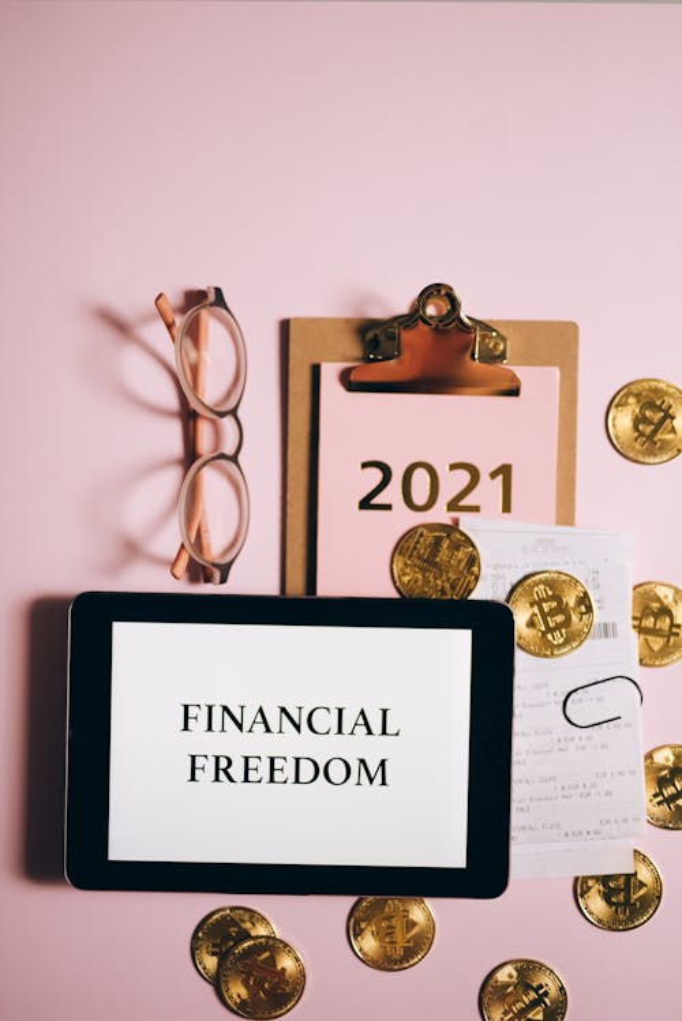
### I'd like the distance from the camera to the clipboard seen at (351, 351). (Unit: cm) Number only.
55.1

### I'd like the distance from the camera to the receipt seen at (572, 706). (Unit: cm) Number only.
55.6

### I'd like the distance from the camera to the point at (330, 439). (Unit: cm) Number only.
54.8

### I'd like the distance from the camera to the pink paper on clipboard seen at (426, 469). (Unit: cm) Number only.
55.0

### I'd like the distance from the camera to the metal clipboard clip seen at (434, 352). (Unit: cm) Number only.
54.6

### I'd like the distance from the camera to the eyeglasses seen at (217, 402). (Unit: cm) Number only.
55.5

